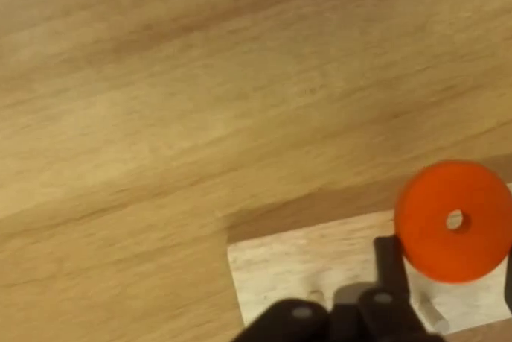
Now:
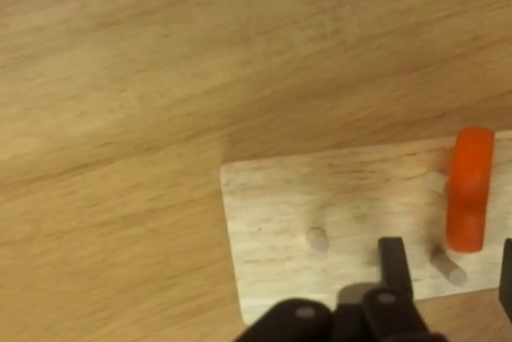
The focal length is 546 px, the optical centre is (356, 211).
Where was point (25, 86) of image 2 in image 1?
[48, 142]
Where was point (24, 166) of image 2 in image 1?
[48, 212]
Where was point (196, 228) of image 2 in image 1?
[202, 262]
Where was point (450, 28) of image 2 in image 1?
[426, 79]
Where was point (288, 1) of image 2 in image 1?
[281, 60]
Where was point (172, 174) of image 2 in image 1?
[180, 216]
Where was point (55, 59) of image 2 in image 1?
[74, 117]
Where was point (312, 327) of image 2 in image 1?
on the gripper
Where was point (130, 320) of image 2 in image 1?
out of view
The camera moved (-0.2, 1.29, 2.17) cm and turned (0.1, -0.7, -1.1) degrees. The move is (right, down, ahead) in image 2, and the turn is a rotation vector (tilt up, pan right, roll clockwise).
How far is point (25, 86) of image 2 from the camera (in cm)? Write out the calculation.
In image 1: (48, 142)
Lens distortion: small
Corrected for the turn = (48, 142) rotated by (-0.1, 0.7, 1.1) degrees = (58, 138)
Parallax in y = 138 - 86 = 52 px
Pixels from centre = 138 - 211 = -73 px
Depth = (focal length × move down - pixels from centre × move ahead) / parallax = (546 × 1.29 - (-73) × 2.17) / 52 = (704.34 - (-158.41)) / 52 = 862.75 / 52 = 16.6 cm
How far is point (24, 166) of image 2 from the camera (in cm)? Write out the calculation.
In image 1: (48, 212)
Lens distortion: small
Corrected for the turn = (48, 212) rotated by (-0.1, 0.7, 1.1) degrees = (57, 207)
Parallax in y = 207 - 166 = 41 px
Pixels from centre = 207 - 211 = -4 px
Depth = (focal length × move down - pixels from centre × move ahead) / parallax = (546 × 1.29 - (-4) × 2.17) / 41 = (704.34 - (-8.68)) / 41 = 713.02 / 41 = 17.4 cm
